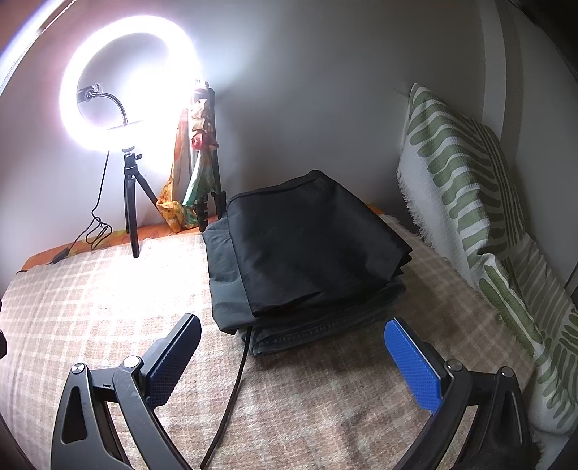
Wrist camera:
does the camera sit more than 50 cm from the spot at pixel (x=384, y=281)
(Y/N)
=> N
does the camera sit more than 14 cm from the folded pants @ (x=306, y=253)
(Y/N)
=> Y
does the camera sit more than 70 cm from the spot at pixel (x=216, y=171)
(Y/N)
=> N
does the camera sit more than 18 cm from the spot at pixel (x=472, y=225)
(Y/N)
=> Y
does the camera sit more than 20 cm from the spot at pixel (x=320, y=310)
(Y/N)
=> Y
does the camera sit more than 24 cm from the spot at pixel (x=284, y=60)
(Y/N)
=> Y
